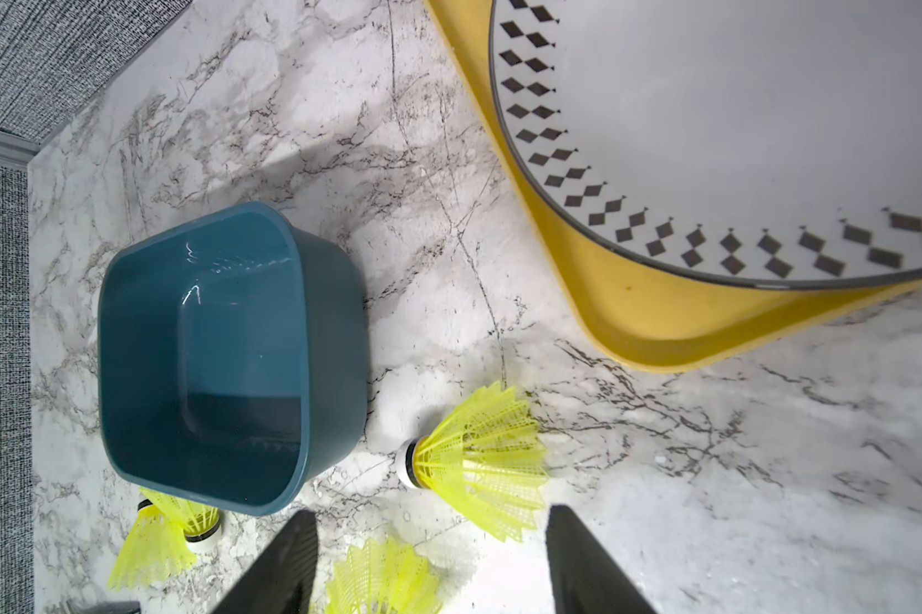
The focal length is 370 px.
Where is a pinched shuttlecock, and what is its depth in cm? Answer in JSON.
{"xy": [385, 605], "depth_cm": 21.6}
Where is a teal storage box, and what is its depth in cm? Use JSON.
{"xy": [233, 338], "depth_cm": 32.0}
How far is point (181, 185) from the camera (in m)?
0.374
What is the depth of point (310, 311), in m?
0.193
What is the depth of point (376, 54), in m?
0.251
